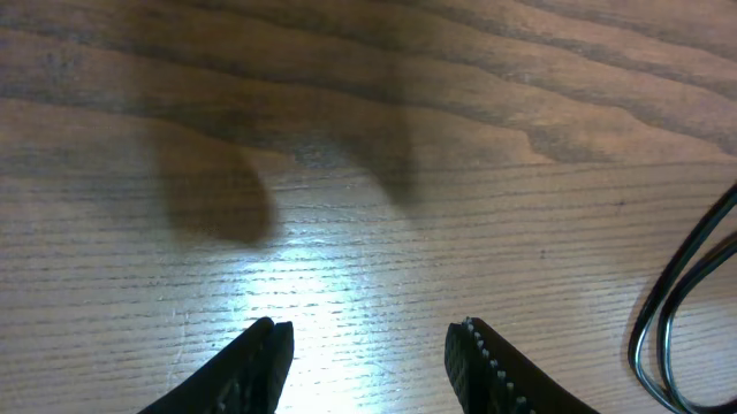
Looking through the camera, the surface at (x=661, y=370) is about 18.9 centimeters away.
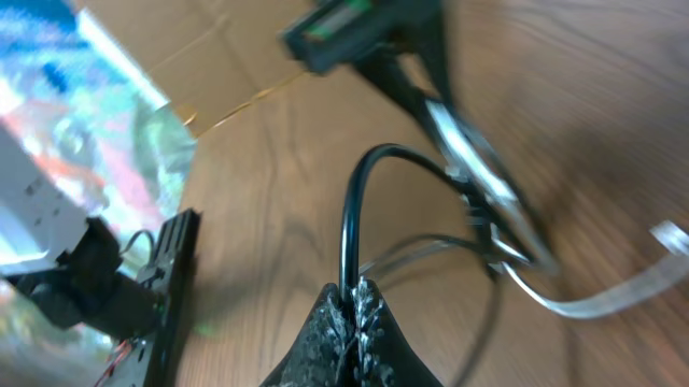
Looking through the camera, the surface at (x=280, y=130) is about 66.6 centimeters away.
